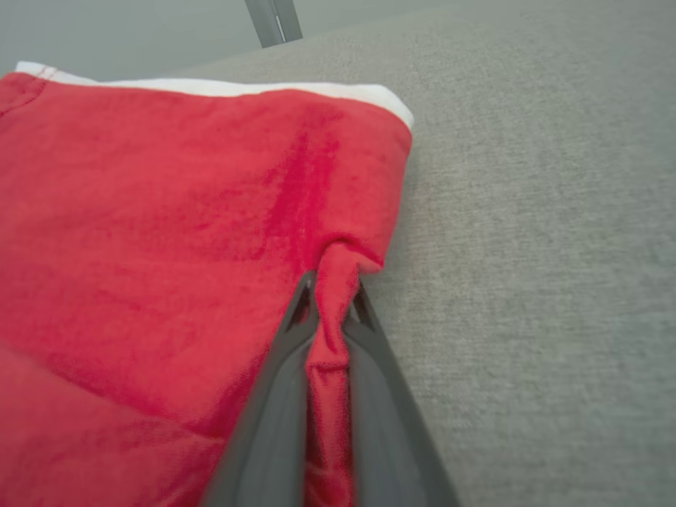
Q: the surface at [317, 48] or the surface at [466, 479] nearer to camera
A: The surface at [466, 479]
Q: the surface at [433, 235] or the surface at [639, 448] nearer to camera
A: The surface at [639, 448]
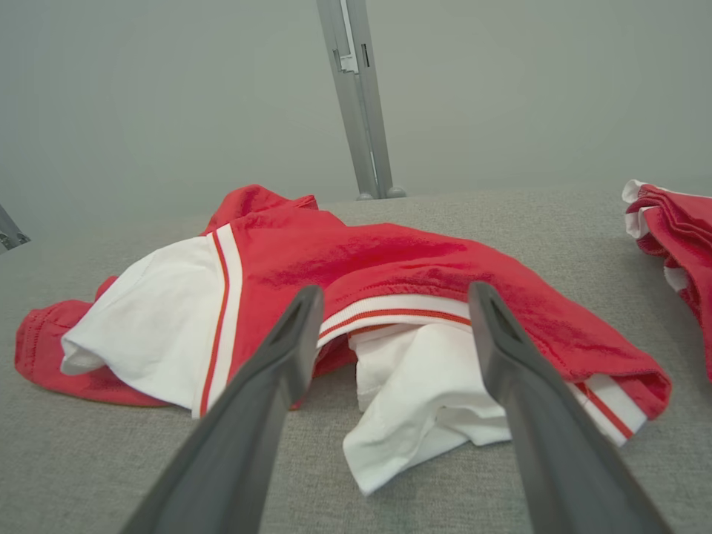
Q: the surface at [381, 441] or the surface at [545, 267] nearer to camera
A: The surface at [381, 441]
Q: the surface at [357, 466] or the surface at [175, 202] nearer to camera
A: The surface at [357, 466]
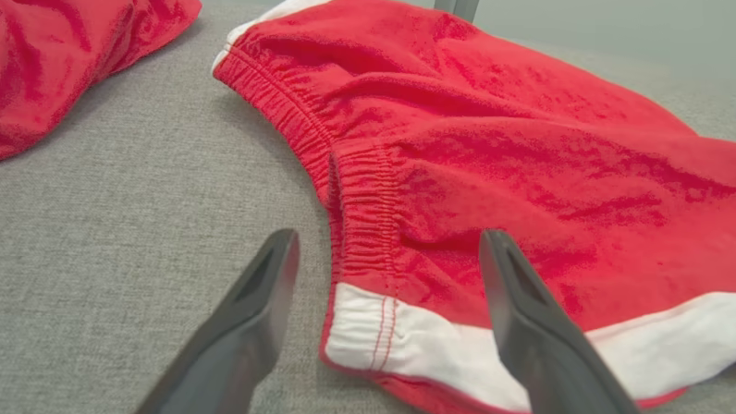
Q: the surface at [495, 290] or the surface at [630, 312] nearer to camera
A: The surface at [495, 290]
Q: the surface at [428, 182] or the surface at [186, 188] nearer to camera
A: The surface at [428, 182]
